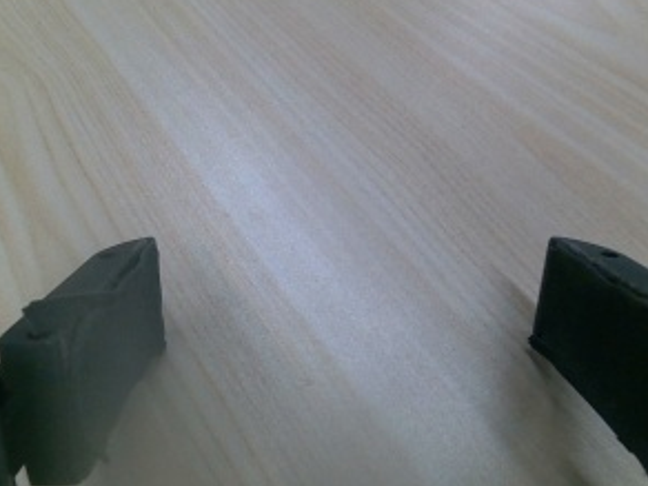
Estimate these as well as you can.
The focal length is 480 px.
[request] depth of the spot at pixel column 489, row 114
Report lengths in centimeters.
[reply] It's about 13.5 cm away.
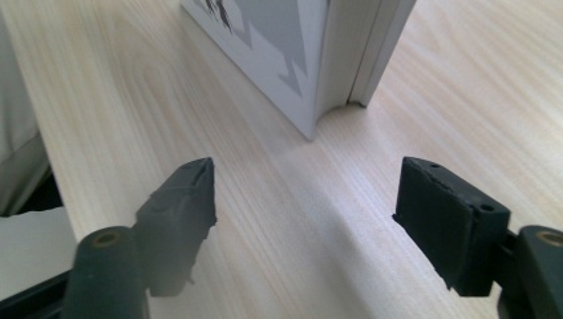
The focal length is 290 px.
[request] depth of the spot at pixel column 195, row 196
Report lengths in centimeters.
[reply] It's about 8.0 cm away.
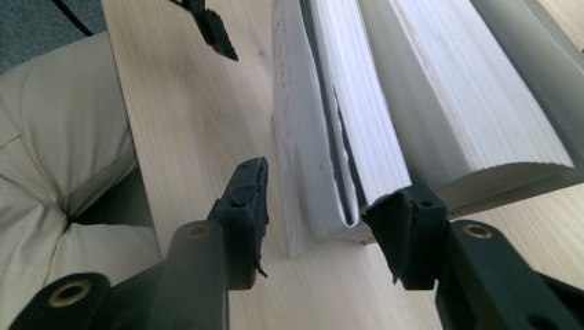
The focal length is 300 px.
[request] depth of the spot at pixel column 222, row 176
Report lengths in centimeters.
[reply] It's about 28.2 cm away.
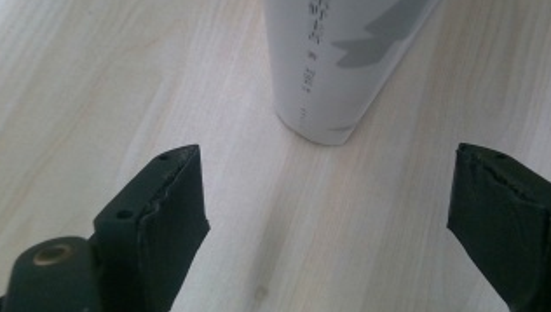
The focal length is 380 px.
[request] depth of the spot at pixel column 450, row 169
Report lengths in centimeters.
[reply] It's about 17.5 cm away.
